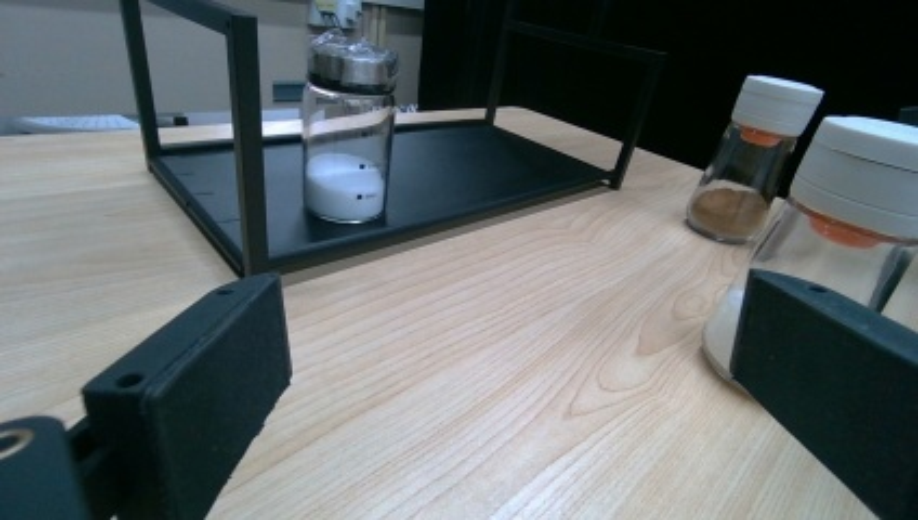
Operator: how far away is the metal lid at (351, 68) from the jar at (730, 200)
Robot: It's about 34.8cm.
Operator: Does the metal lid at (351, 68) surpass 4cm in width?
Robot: no
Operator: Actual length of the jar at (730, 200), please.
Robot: 14.3cm or so.
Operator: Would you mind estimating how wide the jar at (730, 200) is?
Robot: Maybe 5.4cm.
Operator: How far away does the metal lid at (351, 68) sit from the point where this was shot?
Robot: Around 29.5cm.
